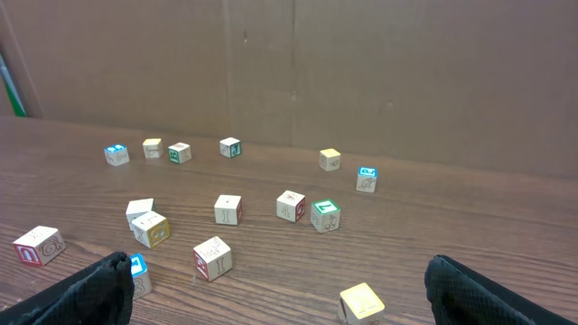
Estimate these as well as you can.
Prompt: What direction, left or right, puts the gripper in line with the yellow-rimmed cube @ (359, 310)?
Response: Going by the photo, right.

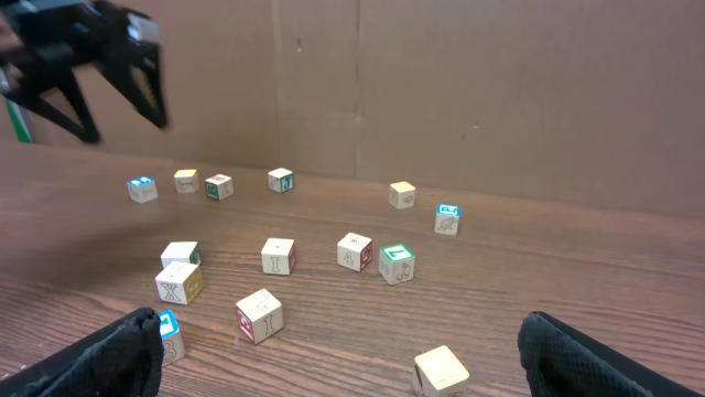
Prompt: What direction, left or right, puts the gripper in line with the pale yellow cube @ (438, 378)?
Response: Going by the photo, right.

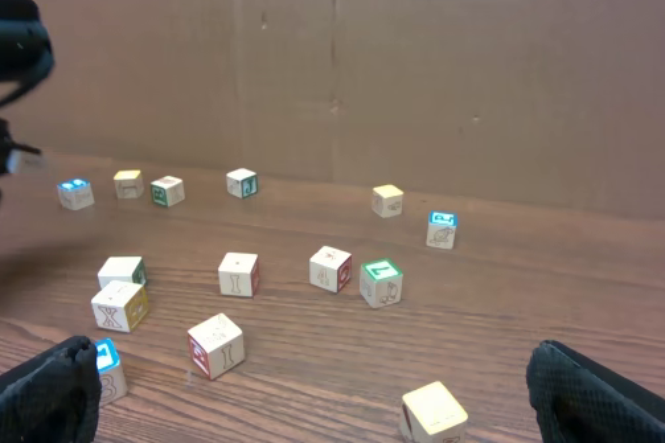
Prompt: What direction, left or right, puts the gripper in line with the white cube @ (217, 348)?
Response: Going by the photo, left.

